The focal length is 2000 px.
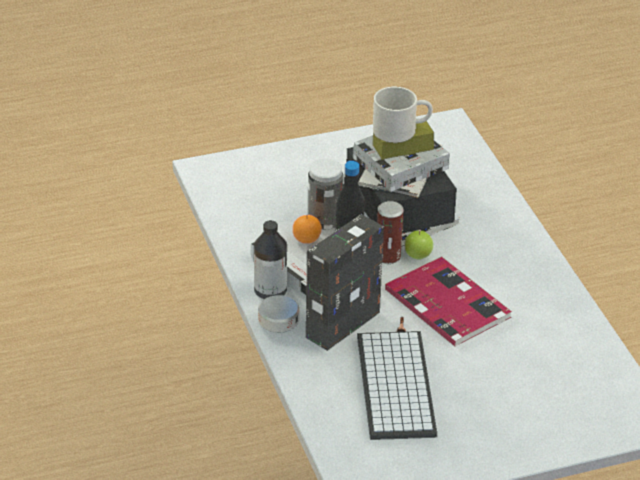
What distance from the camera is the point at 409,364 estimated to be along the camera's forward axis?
13.075ft

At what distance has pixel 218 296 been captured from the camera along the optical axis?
5.277 metres

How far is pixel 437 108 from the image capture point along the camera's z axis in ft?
19.613

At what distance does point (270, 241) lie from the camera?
4.084m

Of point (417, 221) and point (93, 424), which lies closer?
point (417, 221)

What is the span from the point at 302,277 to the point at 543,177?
1.710 metres

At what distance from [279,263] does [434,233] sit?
0.412m

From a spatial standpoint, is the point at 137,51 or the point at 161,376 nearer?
the point at 161,376

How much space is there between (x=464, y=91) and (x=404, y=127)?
185.2 centimetres

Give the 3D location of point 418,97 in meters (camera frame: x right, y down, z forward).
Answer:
(0.296, -0.428, 6.022)

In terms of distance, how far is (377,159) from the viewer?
14.037ft

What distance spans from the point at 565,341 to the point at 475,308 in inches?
7.77

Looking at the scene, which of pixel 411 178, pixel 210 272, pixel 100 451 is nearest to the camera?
pixel 411 178

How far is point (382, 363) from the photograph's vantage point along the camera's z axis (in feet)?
13.078

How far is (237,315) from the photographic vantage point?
5218 millimetres

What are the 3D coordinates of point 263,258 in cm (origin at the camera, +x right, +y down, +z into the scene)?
(-11.5, 3.8, 409.6)

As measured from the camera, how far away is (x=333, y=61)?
20.242 feet

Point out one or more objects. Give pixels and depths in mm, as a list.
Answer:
- jar (324, 191): 4278 mm
- can (391, 230): 4198 mm
